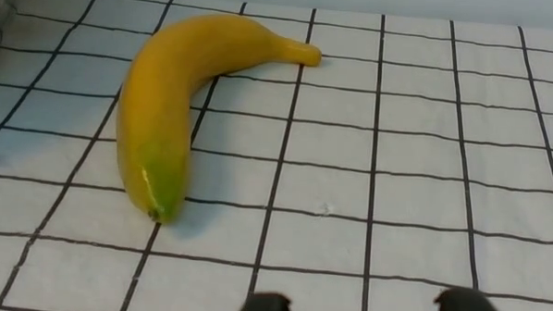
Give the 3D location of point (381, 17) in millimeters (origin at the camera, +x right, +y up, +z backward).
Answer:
(73, 96, -574)

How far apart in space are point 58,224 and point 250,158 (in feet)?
0.33

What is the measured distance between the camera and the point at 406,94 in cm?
49.2

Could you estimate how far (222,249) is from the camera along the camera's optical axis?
37.6cm

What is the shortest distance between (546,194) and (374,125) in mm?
101

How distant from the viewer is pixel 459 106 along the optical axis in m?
0.48

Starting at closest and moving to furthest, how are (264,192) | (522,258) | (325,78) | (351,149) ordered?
(522,258)
(264,192)
(351,149)
(325,78)

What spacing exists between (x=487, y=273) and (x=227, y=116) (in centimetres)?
17.0

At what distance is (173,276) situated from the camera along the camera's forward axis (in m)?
0.36

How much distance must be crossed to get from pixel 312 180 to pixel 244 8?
0.20 meters

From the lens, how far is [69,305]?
1.135 ft

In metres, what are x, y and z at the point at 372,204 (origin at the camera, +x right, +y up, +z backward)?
(0.047, -0.024, -0.407)

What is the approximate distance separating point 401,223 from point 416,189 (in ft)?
0.09

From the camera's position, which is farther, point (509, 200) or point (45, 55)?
point (45, 55)

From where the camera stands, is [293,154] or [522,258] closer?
[522,258]

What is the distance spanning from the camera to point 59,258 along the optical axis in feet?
1.21

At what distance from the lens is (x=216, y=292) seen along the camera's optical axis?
13.97 inches

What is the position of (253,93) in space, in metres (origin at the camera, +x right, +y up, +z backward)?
(-0.013, 0.036, -0.485)

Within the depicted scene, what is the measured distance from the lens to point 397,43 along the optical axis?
1.787 feet

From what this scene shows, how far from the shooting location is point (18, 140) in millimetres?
436

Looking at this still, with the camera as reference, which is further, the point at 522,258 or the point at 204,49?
the point at 204,49

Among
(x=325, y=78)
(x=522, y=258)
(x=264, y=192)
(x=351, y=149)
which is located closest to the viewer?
(x=522, y=258)

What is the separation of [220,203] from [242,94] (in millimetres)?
99
